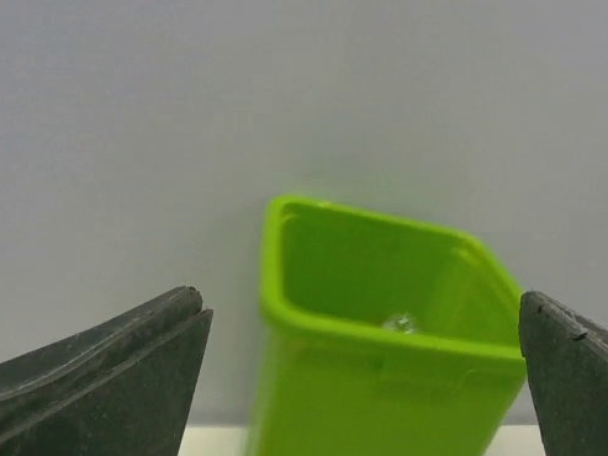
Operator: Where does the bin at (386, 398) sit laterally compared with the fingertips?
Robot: 1cm right
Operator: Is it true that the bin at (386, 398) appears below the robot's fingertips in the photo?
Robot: yes
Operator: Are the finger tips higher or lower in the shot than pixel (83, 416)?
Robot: higher
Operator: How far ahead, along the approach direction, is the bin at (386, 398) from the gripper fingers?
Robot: 11cm
